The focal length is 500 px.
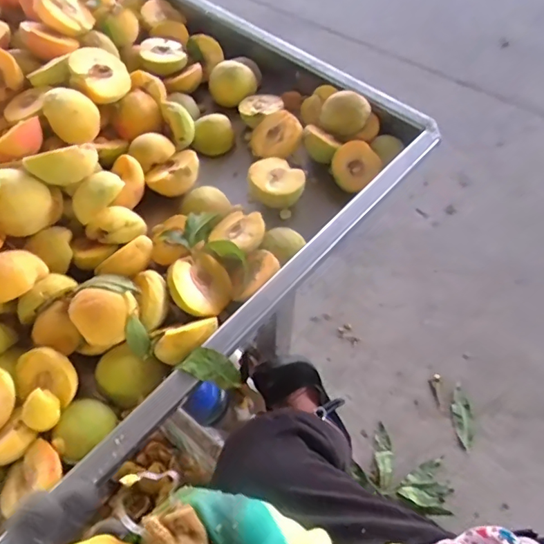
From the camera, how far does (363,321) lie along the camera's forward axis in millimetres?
974

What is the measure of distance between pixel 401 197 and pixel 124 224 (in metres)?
0.80

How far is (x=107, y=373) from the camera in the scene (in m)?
0.45

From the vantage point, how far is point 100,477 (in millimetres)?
377

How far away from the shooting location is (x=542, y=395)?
3.013ft

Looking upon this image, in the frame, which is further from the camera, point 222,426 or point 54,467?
point 222,426

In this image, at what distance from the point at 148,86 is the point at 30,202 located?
23.0 centimetres

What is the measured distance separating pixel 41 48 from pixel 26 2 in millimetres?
106

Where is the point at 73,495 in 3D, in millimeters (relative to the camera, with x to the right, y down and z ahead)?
(-104, 118, 261)

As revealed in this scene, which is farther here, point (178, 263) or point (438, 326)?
point (438, 326)

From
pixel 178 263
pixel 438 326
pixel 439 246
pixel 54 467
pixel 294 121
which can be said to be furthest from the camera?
pixel 439 246

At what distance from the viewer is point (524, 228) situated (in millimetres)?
1191

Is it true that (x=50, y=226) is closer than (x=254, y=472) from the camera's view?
No

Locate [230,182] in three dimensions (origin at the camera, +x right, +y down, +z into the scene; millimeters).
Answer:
(-52, -111, 623)

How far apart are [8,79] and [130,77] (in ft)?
0.46

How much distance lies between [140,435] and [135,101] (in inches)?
15.86

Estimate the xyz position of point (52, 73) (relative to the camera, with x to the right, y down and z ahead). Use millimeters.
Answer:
(-257, -233, 586)

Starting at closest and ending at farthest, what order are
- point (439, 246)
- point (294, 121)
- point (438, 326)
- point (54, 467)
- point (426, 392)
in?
point (54, 467) < point (294, 121) < point (426, 392) < point (438, 326) < point (439, 246)

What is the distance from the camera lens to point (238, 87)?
667 millimetres

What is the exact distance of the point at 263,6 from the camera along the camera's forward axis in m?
1.72

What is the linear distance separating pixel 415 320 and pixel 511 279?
0.873 ft

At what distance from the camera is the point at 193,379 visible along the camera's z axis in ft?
1.39

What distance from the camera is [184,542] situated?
0.25 metres
